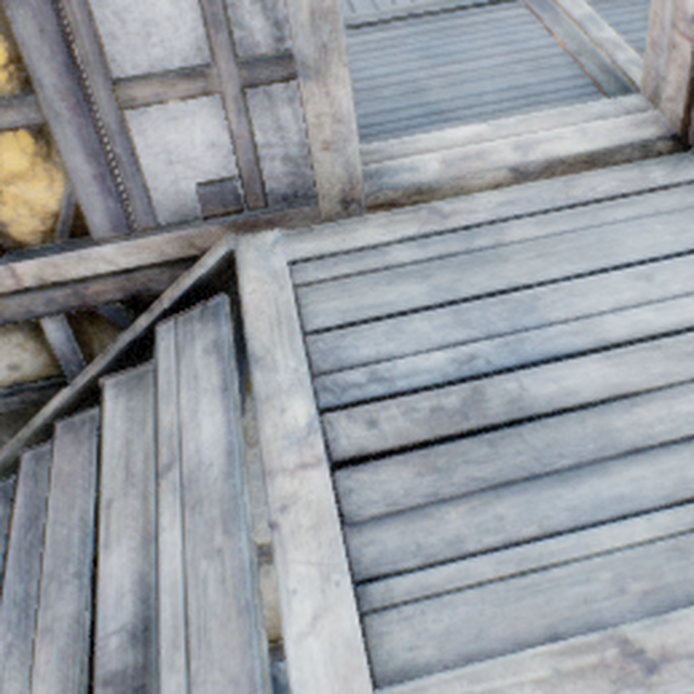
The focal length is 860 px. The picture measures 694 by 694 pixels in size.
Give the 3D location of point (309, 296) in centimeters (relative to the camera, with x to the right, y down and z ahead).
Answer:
(-11, -18, 276)

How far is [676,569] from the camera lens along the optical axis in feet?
6.48

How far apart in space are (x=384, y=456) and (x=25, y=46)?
157cm

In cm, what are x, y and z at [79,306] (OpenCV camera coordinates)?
(-95, -16, 312)

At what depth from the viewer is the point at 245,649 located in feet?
7.00

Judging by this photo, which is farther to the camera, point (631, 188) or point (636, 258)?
point (631, 188)

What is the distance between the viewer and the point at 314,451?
2.29 metres

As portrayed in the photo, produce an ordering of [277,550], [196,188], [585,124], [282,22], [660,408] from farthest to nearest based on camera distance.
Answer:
[585,124], [196,188], [282,22], [660,408], [277,550]

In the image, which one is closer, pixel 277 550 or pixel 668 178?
pixel 277 550

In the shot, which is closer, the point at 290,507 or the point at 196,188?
the point at 290,507

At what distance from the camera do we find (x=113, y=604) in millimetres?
2547

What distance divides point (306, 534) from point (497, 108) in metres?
2.26

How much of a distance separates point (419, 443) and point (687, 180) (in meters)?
1.45

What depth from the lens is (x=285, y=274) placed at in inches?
110

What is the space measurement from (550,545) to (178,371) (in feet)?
4.48

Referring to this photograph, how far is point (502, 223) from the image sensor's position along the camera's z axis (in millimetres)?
2906

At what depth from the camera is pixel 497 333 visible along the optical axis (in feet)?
8.36

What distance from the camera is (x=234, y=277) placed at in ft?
9.81

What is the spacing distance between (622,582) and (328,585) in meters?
0.66

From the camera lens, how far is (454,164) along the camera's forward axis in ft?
10.1

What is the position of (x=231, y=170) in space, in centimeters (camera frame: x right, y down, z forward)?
(-39, -62, 292)

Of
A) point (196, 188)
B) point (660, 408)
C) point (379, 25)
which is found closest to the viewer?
point (660, 408)

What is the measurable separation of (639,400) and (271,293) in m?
1.16
